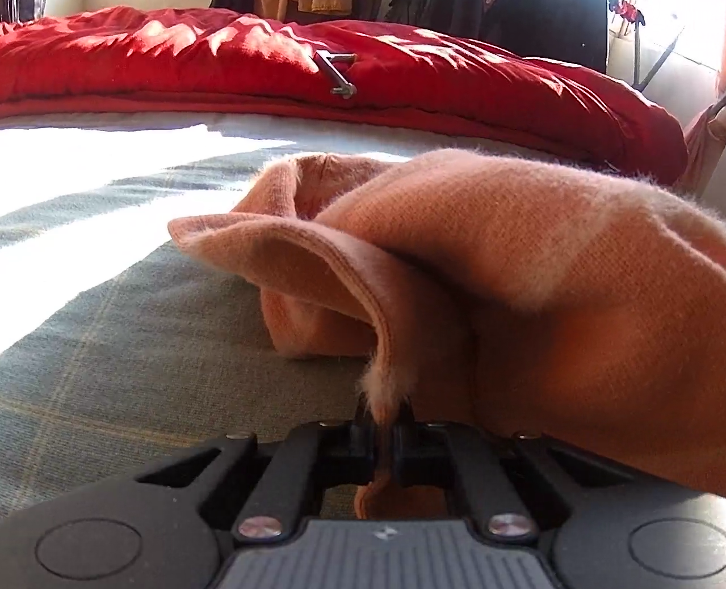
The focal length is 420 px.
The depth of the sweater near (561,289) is 10 centimetres.
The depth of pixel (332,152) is 45 centimetres.
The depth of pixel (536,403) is 12 centimetres.
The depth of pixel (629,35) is 184 centimetres.
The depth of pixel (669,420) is 9 centimetres.
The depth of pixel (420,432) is 10 centimetres.
